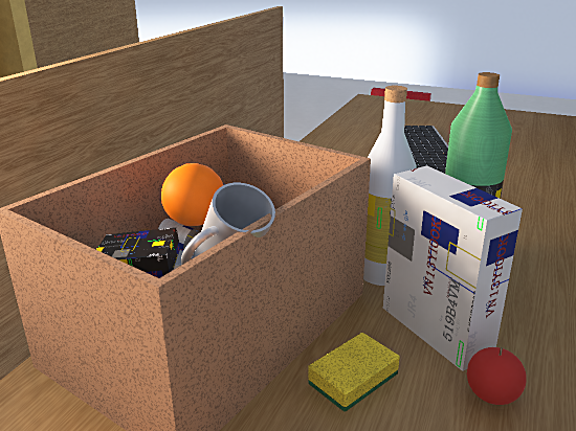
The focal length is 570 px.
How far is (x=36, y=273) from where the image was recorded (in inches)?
24.61

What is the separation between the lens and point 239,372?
63.6 centimetres

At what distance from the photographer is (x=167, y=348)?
0.524m

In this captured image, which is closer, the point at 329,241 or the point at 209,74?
the point at 329,241

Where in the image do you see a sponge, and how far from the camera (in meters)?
(353,370), 0.675 meters

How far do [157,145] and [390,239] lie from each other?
80.1 centimetres

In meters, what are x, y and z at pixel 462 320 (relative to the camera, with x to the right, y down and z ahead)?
(0.211, 0.127, 0.691)

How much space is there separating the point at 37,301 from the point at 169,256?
0.168 metres

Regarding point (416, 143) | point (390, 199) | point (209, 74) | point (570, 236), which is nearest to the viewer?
point (390, 199)

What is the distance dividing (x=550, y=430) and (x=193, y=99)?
117.0cm

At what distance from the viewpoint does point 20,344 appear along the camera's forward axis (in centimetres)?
110.9

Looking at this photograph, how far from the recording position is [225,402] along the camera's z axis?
0.629m

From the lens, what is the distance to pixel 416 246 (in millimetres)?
733

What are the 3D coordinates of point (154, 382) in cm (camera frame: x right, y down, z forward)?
(-12.9, 16.2, 55.8)

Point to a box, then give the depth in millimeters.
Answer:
[448, 262], 687 millimeters

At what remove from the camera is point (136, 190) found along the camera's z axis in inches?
30.56

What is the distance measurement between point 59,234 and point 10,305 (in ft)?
1.922

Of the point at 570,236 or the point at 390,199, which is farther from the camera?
the point at 570,236

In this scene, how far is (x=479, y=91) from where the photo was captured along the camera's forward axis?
2.680 feet
